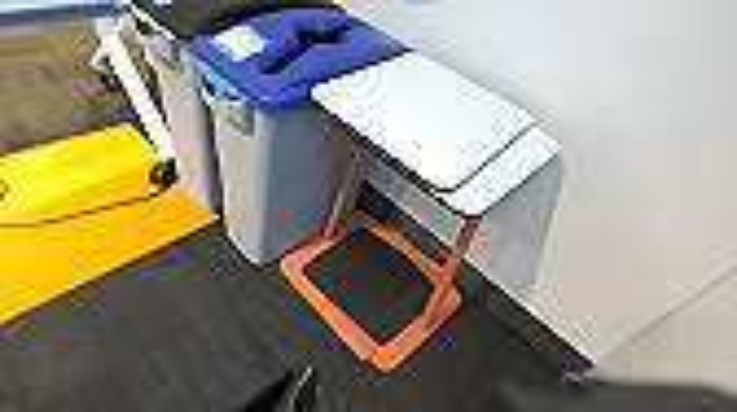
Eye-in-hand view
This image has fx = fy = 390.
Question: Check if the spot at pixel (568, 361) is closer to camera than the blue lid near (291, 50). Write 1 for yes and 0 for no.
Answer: 0

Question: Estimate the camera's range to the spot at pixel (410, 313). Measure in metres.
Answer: roughly 1.257 metres

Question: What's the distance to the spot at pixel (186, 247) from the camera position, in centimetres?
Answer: roughly 122.8 centimetres

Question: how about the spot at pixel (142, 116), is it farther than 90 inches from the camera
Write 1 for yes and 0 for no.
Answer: 0

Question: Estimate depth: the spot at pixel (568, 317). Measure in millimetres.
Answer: roughly 1163 millimetres

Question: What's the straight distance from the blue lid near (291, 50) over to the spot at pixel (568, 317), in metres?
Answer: roughly 1.067 metres

